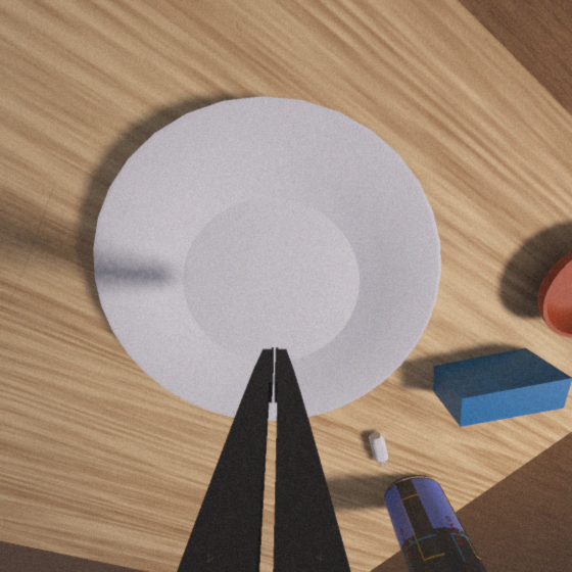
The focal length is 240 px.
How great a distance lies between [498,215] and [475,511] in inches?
91.62

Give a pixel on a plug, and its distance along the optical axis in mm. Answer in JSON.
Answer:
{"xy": [379, 449], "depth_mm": 259}

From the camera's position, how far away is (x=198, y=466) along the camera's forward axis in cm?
28.1

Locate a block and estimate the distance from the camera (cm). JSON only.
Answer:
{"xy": [499, 386], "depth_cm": 19.8}

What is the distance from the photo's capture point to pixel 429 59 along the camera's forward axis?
0.144m

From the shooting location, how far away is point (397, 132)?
0.157 m

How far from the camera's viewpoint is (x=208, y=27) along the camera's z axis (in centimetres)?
13.5

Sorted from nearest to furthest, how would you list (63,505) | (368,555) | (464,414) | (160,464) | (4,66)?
(4,66), (464,414), (160,464), (63,505), (368,555)

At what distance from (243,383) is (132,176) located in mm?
182

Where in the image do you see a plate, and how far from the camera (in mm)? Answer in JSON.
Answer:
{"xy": [267, 253], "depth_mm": 182}

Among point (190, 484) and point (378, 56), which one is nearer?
point (378, 56)

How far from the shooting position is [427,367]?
0.233m

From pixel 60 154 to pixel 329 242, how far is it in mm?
191

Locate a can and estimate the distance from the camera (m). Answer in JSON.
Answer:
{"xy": [429, 527], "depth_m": 0.251}

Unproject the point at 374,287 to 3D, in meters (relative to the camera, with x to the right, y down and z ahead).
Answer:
(0.071, 0.001, 0.191)

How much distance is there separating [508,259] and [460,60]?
0.146m

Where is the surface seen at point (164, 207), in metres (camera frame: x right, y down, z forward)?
(-0.081, -0.052, 0.159)

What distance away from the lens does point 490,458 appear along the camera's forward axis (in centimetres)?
28.9

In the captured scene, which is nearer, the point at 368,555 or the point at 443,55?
the point at 443,55

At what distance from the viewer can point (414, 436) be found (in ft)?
0.889

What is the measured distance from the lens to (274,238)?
17.8 centimetres
